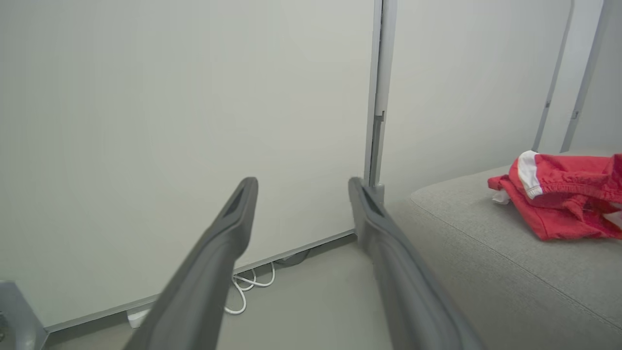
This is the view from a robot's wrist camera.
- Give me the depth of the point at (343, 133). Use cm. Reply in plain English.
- Along the camera's viewing axis, the point at (343, 133) is 73.3 centimetres out.
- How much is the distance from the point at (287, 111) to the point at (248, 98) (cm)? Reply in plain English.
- The Euclidean distance from the point at (287, 111) to the point at (248, 98) measures 10.7 centimetres.
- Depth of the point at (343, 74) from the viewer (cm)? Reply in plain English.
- The estimated depth of the point at (343, 74) from the camera is 66.9 centimetres.
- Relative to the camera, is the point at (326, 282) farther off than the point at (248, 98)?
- yes
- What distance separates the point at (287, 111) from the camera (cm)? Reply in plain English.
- Looking through the camera, the point at (287, 111) is about 63.2 centimetres away.
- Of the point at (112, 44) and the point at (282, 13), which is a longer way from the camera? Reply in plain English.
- Between the point at (112, 44) and the point at (282, 13), the object deeper in the scene is the point at (282, 13).
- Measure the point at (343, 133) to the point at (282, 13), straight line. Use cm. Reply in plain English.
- Taking depth into account, the point at (343, 133) and the point at (282, 13) are 35.9 centimetres apart.
